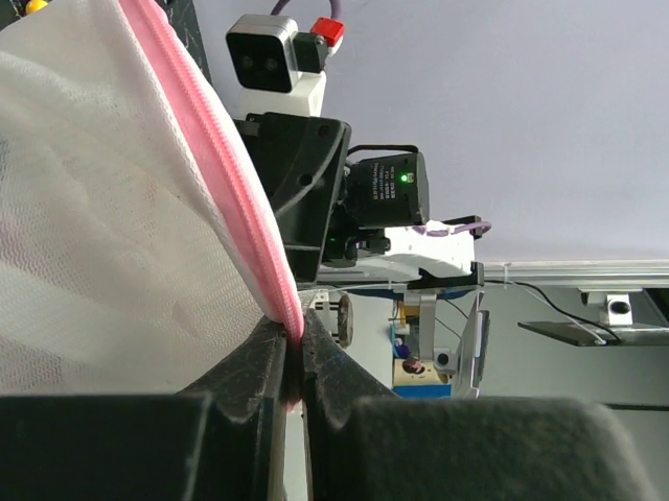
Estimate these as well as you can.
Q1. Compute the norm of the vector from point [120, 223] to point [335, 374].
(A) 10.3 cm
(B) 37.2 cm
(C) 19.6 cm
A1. (A)

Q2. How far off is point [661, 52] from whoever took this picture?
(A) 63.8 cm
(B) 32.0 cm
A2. (A)

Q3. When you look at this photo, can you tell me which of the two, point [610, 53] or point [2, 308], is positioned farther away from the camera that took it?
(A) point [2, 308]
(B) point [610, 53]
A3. (B)

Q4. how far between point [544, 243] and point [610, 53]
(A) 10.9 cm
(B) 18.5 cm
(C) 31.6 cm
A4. (C)

